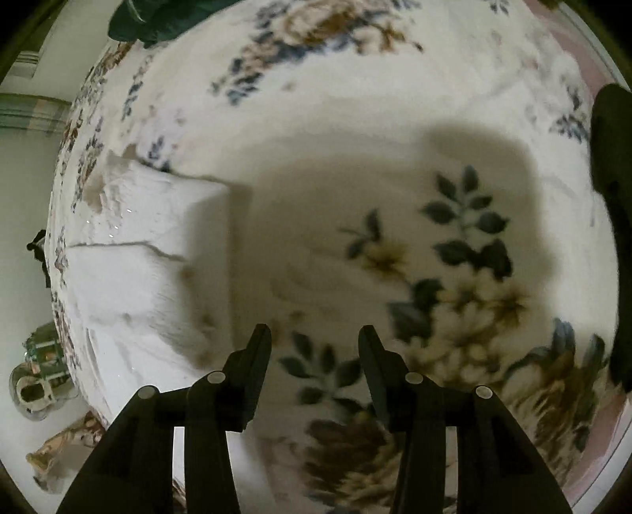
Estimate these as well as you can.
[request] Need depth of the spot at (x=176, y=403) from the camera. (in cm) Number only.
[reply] 6.2
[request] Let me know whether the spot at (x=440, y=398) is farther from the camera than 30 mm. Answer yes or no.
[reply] yes
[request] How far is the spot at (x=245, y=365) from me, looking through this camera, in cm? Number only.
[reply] 7.9
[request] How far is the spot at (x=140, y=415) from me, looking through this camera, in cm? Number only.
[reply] 5.2
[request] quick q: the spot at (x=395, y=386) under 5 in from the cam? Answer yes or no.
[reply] yes
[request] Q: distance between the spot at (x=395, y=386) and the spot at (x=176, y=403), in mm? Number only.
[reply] 75
